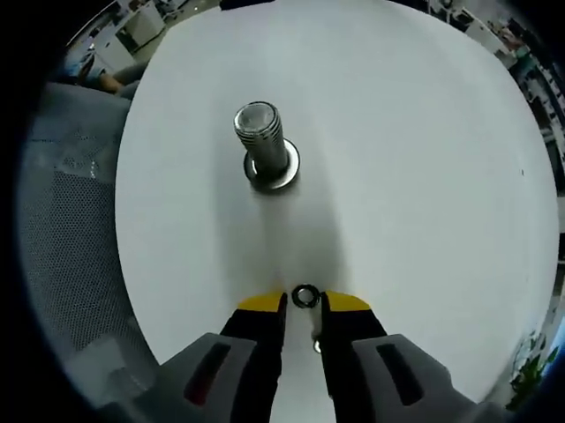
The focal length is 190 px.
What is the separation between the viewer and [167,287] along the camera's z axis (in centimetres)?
12.0

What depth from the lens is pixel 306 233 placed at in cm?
12.4

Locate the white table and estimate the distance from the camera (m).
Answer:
(415, 176), 0.128 m

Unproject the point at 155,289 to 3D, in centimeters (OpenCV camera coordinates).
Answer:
(-12.4, 6.9, 12.0)

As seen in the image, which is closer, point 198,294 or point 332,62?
point 198,294

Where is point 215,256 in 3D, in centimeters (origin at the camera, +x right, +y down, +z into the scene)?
(-5.8, 3.2, 12.3)

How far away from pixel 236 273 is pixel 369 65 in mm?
232

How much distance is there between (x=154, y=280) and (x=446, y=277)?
0.842 feet

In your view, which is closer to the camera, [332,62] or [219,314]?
[219,314]

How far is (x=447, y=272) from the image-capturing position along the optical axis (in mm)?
119

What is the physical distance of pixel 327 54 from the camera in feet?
0.468

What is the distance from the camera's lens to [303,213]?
0.126m

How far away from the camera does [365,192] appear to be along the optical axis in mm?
127

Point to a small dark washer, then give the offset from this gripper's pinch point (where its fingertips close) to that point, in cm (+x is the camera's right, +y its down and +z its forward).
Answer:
(306,295), offset (-0.4, 0.2, -0.8)

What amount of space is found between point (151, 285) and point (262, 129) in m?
0.162

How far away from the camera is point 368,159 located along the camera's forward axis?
0.425ft

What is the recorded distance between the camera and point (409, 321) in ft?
0.380

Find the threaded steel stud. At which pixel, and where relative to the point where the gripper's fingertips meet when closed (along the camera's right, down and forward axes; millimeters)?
(261, 134), offset (-24, -84, -62)

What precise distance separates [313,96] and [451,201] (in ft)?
0.502
